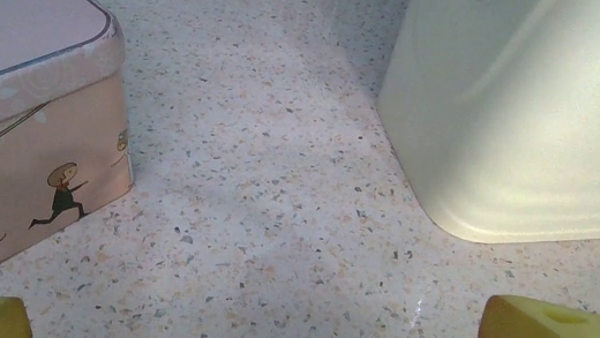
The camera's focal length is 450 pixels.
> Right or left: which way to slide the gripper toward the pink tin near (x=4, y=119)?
The pink tin near (x=4, y=119)? left.
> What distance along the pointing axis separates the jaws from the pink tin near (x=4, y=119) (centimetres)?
Something like 6.6 centimetres.
